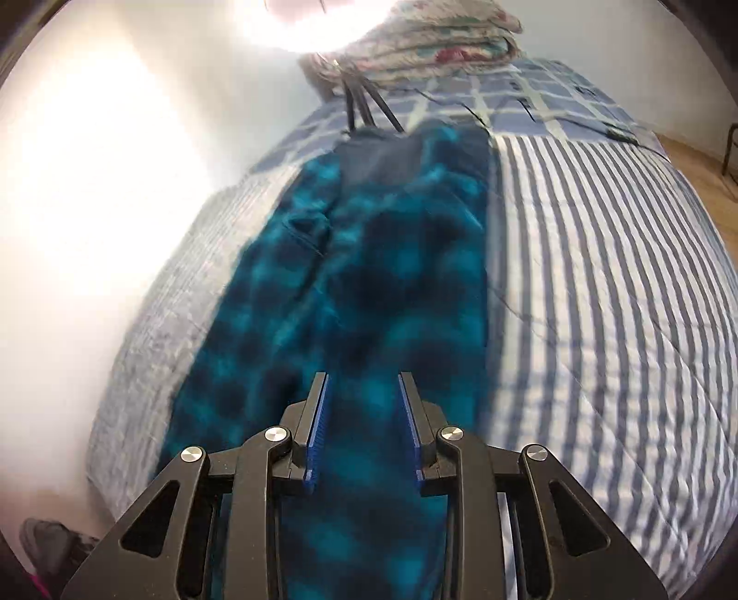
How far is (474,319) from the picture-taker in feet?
0.664

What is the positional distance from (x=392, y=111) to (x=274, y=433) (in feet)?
2.503

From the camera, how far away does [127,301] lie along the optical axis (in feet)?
1.587

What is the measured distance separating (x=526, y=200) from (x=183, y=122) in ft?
2.542

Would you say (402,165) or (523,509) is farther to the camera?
(402,165)

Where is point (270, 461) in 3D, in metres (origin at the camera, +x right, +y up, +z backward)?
(-0.025, -0.042, -0.066)

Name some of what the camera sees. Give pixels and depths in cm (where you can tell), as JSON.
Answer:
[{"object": "fleece", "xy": [369, 300], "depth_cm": 23.5}, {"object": "thin cable", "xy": [613, 132]}]

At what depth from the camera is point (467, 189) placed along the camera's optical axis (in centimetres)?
28.2

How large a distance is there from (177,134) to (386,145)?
21.47 inches

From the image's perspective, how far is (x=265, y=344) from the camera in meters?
0.251

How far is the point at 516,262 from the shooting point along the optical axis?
0.754 ft

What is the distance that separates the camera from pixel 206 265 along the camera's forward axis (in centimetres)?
43.6

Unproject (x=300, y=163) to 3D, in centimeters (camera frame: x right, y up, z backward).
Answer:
(-13.7, 31.9, -57.2)

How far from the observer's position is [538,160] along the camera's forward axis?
0.306 metres

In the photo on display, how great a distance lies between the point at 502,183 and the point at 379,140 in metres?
0.229

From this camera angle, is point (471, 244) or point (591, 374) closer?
point (591, 374)

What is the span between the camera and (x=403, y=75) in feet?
2.522

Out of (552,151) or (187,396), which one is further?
(552,151)
